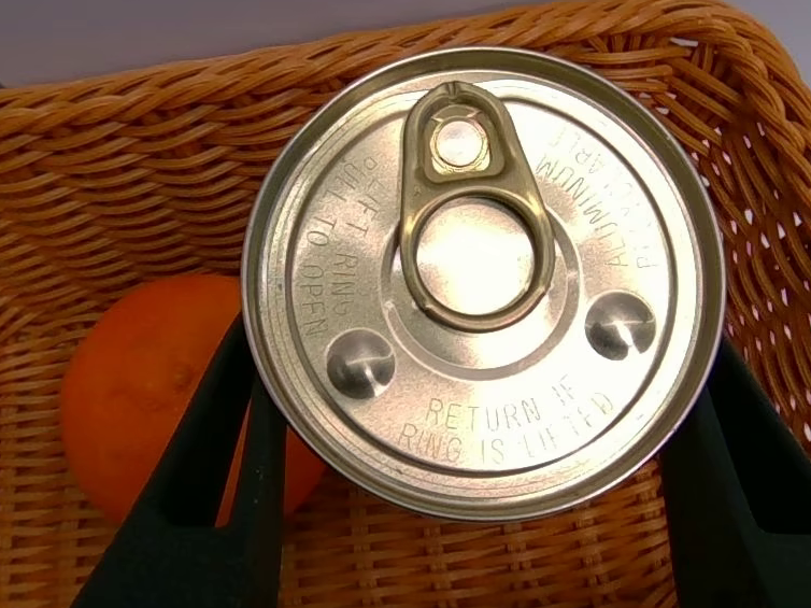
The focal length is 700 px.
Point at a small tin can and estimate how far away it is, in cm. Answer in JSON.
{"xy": [485, 277], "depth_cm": 9.7}
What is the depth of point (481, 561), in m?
0.229
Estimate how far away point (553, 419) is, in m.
0.096
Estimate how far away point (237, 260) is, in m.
0.251
